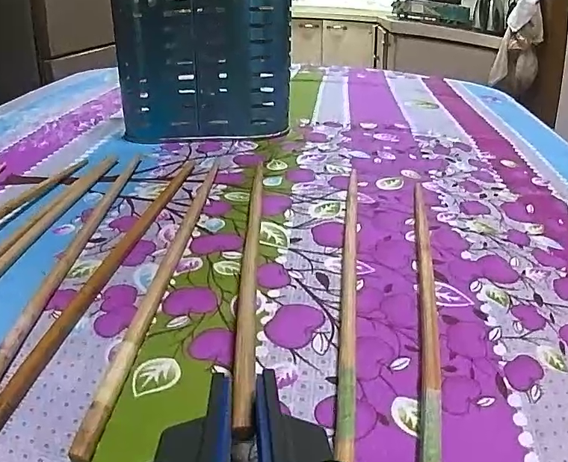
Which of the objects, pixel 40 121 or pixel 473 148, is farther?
pixel 40 121

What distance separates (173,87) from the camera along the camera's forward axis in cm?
36.0

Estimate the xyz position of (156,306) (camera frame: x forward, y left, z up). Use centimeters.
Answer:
(18.6, 5.4, -3.1)

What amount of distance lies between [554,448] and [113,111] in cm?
51.9

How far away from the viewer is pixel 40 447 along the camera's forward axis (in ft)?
0.399

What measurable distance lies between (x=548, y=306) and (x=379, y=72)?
24.68 inches

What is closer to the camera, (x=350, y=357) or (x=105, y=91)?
(x=350, y=357)

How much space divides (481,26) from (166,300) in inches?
83.15

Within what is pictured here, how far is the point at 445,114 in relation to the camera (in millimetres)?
506

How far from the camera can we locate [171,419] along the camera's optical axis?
0.138 meters

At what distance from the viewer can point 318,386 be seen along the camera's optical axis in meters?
0.154

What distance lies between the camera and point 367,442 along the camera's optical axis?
13.3 cm

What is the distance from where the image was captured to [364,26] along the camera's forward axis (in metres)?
2.947

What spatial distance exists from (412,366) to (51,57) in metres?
1.035

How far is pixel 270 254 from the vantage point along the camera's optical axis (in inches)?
8.93

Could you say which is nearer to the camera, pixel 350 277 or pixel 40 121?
pixel 350 277

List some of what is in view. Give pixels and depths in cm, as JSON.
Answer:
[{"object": "blue perforated utensil holder", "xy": [200, 57], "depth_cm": 34.8}]

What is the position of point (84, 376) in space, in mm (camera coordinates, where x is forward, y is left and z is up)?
(152, 73, -53)
